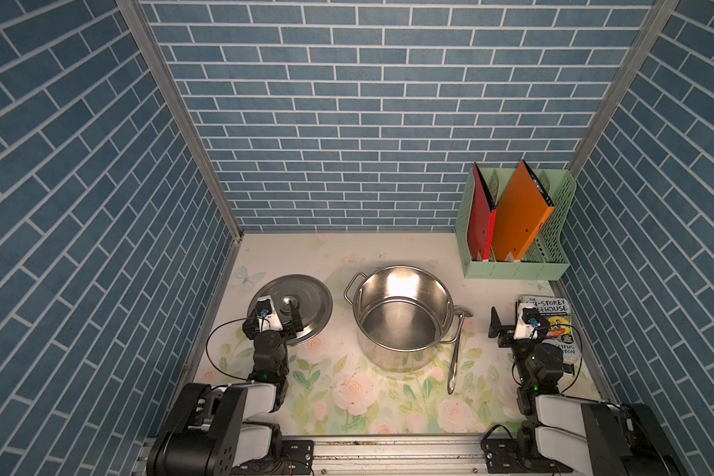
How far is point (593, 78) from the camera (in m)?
0.850
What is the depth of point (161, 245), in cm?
82.6
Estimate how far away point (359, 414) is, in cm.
81.2
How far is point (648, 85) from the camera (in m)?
0.778
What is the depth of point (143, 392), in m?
0.762
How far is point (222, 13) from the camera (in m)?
0.733
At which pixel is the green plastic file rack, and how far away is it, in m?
(545, 257), 1.152 m
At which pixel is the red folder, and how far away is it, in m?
(481, 227), 1.035 m
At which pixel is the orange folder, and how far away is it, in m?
(520, 214), 1.019 m
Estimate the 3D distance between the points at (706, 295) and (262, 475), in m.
1.017
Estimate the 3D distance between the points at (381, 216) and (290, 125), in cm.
45.1
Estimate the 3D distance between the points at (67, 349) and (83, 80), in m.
0.511
